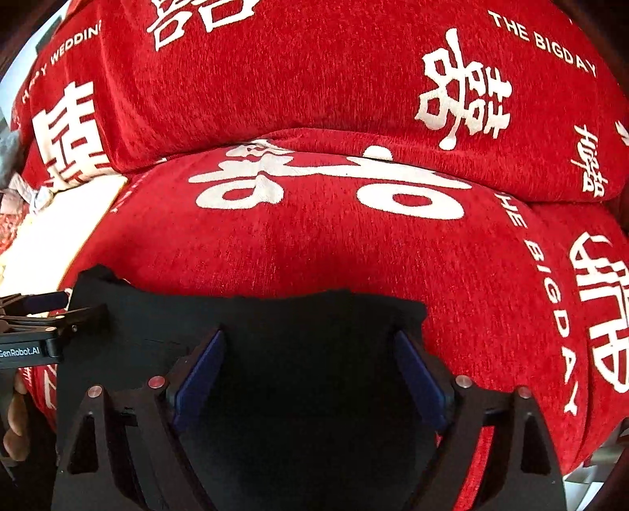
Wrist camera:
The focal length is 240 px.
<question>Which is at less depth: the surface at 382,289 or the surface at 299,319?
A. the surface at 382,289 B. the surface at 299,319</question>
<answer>B</answer>
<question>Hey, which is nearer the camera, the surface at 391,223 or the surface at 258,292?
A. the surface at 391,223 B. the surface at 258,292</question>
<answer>B</answer>
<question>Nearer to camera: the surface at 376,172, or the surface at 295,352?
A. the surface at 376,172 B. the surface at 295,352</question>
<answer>B</answer>
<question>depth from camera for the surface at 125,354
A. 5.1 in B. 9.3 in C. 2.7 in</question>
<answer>A</answer>
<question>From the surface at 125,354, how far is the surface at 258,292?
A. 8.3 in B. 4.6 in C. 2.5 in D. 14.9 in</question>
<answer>B</answer>
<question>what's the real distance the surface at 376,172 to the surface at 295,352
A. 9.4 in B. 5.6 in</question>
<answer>A</answer>
